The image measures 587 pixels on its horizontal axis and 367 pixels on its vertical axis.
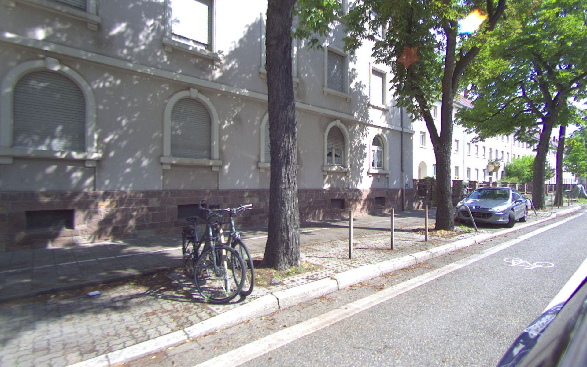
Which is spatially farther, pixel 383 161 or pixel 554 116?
pixel 554 116

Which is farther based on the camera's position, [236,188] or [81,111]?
[236,188]

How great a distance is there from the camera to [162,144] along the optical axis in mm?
7878

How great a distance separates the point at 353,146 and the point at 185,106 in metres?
7.27

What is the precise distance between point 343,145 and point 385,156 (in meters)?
3.11

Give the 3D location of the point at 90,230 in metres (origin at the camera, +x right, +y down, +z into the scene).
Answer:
(-4.46, 1.08, 6.79)

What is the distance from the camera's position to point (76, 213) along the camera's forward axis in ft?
21.7

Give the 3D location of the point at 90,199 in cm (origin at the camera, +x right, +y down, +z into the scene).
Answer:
(-446, 43, 679)

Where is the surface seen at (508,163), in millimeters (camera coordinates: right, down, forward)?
(33351, -2410, 46261)

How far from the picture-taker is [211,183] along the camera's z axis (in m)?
8.78

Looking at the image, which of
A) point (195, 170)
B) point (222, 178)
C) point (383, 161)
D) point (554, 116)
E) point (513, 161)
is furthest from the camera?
point (513, 161)

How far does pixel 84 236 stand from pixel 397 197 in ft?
42.5

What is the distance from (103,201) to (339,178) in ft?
27.5

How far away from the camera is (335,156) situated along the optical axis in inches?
585

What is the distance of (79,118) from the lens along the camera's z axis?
22.4 ft

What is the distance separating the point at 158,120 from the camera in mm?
7817

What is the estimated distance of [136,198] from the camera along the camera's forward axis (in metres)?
7.40

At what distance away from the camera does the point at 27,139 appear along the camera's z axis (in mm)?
6248

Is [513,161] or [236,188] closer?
[236,188]

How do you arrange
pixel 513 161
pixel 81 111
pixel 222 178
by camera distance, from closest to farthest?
pixel 81 111
pixel 222 178
pixel 513 161

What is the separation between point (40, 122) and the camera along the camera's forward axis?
20.9ft

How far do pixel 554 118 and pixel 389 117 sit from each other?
9609mm

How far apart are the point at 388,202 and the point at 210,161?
929 cm
